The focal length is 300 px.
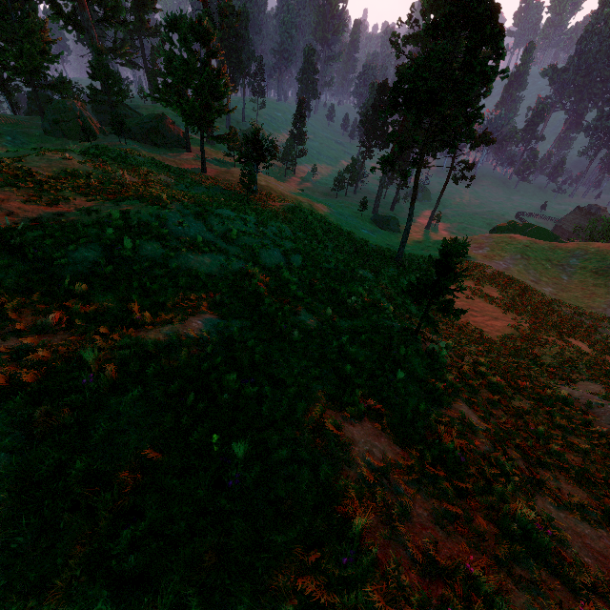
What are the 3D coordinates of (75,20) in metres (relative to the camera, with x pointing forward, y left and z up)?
(54.34, 40.84, 50.69)

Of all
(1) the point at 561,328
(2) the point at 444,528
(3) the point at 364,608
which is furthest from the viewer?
(1) the point at 561,328

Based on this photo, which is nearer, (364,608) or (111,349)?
(364,608)

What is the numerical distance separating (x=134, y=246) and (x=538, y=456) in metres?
12.1

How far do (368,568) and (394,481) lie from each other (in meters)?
1.69

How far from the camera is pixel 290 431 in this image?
452cm

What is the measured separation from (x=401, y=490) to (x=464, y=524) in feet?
3.01

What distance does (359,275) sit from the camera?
63.8ft

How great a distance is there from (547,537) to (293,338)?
5353 millimetres

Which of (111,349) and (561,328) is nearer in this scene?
(111,349)

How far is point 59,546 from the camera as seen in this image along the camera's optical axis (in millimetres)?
2676

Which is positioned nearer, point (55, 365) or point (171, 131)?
point (55, 365)

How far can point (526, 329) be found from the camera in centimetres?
2153

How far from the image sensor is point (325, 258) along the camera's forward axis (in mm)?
19469

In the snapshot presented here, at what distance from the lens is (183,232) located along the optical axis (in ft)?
40.4

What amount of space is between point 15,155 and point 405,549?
26.6 m

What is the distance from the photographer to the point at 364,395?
21.4 feet

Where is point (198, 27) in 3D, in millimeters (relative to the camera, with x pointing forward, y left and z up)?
(28375, 9887, 25848)

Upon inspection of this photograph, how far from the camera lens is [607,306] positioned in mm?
30031

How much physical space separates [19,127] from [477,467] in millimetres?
68005

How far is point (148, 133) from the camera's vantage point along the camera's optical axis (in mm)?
47656

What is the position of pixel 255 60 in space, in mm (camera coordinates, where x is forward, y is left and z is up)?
(77312, 12442, 61971)

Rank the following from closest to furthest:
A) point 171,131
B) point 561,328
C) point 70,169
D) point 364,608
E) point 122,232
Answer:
point 364,608, point 122,232, point 70,169, point 561,328, point 171,131
